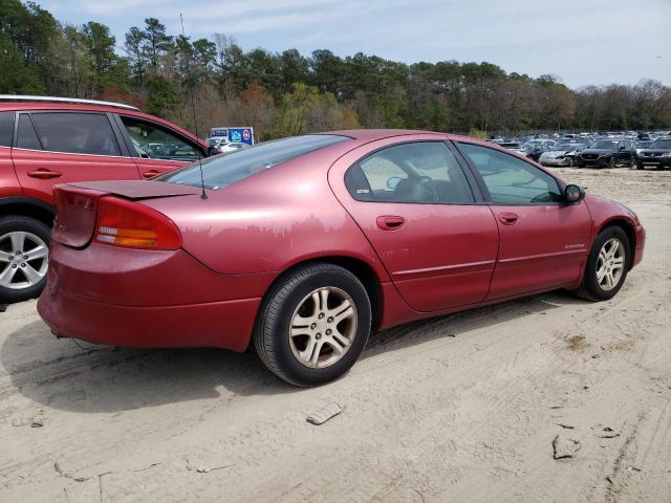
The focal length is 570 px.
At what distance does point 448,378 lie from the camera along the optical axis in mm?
3328

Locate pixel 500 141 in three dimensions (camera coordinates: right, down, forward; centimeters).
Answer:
(1484, -985, 5091)

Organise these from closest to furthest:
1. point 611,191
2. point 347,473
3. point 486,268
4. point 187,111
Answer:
point 347,473 → point 486,268 → point 611,191 → point 187,111

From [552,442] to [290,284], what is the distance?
1.48 m

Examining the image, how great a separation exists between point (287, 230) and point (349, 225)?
40cm

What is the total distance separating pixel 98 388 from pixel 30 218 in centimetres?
230

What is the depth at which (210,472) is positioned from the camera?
242cm

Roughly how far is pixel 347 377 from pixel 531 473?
3.93 ft

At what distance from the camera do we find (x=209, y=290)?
2.79 m

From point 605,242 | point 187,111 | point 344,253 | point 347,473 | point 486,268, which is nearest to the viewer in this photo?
point 347,473

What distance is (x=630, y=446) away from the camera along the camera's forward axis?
263 centimetres

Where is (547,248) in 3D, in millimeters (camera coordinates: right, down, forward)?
(1574, -19, 4199)

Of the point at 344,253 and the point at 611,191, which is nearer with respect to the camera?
the point at 344,253

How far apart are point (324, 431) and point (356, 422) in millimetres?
178

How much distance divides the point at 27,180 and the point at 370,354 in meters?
3.26

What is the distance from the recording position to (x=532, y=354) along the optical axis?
12.1ft

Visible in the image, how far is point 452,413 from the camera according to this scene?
2.93 metres

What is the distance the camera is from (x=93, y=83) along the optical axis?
72.0 metres

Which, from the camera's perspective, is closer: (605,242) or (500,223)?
(500,223)

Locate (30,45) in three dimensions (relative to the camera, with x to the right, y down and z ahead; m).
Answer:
(-41.99, -28.40, 78.06)

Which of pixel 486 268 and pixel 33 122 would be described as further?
pixel 33 122

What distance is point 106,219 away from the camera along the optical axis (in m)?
2.79

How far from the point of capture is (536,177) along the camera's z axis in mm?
4352
